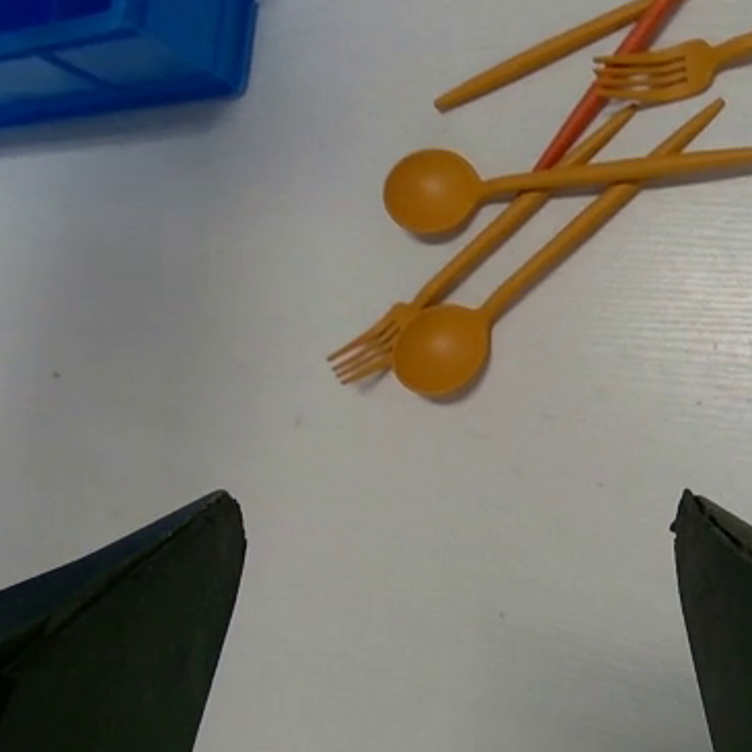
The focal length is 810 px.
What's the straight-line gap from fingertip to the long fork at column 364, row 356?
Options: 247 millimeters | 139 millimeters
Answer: 247 millimeters
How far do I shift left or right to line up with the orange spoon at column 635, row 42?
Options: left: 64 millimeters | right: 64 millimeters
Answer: right: 64 millimeters
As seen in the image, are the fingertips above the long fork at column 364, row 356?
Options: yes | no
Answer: no
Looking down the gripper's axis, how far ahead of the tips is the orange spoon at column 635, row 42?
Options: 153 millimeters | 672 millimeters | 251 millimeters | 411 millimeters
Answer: 251 millimeters
